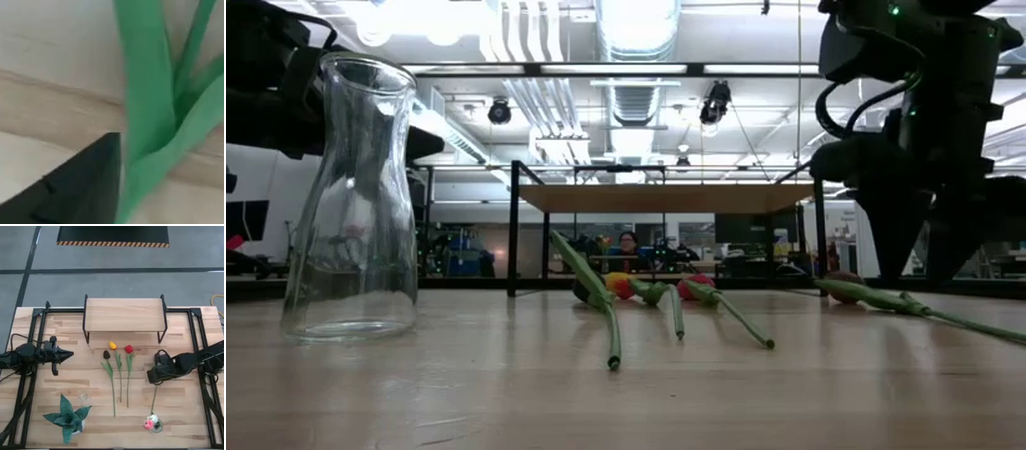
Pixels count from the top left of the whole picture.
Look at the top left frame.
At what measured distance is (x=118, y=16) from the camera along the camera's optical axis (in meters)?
0.125

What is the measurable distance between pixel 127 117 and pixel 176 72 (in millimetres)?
24

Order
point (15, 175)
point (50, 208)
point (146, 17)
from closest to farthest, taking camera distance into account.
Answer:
point (50, 208), point (146, 17), point (15, 175)

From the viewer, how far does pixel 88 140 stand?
14.2 cm

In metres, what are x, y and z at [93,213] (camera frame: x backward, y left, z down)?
(-0.077, 0.004, 0.021)

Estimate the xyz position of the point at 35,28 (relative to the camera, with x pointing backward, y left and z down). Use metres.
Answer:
(-0.136, 0.028, -0.031)

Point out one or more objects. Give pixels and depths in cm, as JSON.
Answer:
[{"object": "green leaves", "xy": [165, 83], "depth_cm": 12.5}]

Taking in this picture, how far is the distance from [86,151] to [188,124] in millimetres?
47

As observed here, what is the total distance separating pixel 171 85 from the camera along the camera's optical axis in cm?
12.4

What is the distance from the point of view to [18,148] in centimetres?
15.1

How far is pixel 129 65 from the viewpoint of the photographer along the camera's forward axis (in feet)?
0.420

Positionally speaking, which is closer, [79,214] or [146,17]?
[79,214]

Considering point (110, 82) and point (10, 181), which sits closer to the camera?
point (110, 82)

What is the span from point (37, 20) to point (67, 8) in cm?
1.3

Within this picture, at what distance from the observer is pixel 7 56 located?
5.60 inches

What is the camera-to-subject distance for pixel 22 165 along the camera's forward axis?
6.02 inches

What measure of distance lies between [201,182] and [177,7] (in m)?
0.065

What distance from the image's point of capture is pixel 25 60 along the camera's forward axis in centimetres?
14.1
